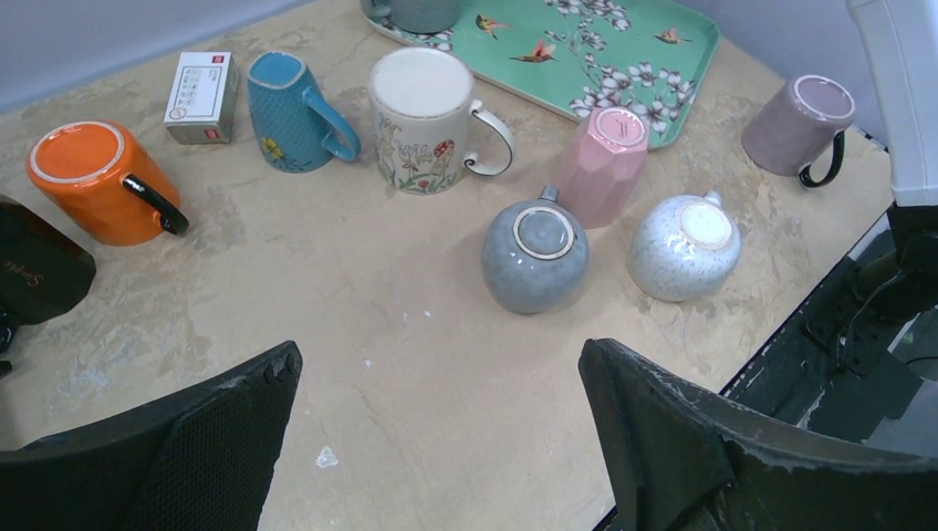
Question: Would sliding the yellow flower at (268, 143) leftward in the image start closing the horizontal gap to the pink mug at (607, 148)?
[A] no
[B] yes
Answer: [A]

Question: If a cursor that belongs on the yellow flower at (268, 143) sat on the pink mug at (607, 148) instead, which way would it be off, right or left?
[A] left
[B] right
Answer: [B]

